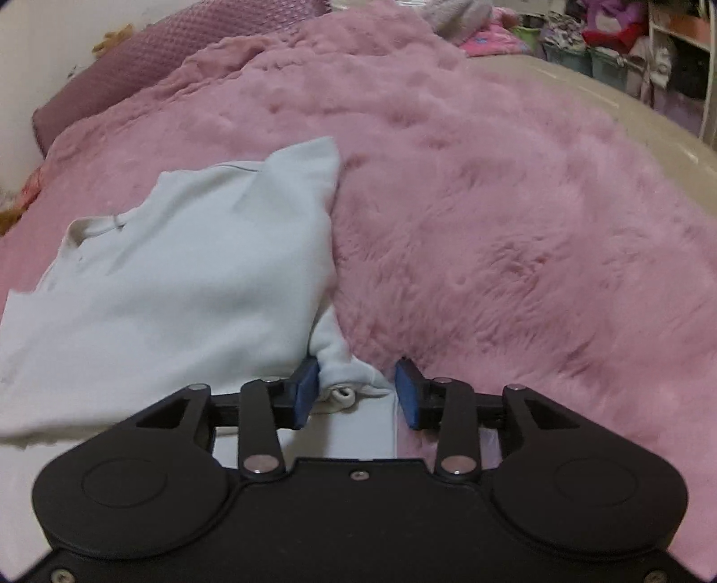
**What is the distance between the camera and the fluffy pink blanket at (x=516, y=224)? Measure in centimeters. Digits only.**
14.3

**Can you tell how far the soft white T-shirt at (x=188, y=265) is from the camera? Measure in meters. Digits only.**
0.186

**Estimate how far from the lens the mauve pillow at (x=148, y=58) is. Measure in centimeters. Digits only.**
117.1

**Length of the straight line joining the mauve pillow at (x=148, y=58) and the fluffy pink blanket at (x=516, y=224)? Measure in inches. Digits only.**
79.1

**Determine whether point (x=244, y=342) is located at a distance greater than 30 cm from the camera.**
no

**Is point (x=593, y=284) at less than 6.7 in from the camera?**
yes

